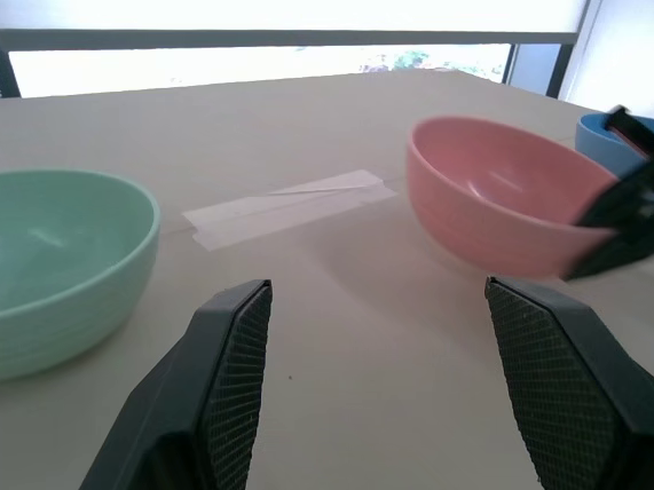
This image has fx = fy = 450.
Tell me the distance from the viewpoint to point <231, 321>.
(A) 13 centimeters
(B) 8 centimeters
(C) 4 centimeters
B
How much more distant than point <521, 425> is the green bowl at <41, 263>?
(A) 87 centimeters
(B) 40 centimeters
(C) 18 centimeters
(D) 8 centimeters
C
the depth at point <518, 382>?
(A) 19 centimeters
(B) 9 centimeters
B
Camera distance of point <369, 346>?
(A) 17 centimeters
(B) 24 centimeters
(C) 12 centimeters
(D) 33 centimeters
B
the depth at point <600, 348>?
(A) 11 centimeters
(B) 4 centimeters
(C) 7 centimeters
C
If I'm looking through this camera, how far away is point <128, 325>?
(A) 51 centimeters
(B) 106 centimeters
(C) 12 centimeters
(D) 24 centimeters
D
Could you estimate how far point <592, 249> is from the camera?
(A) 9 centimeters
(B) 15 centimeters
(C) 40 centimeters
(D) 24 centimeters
D
